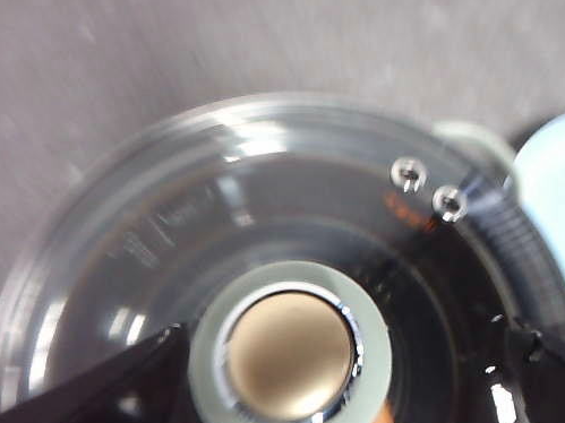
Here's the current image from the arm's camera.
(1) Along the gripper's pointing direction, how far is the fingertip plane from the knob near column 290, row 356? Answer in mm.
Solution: Something like 23 mm.
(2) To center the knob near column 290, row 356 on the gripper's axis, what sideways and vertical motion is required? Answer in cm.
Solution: It's 1.9 cm to the left and 2.2 cm down.
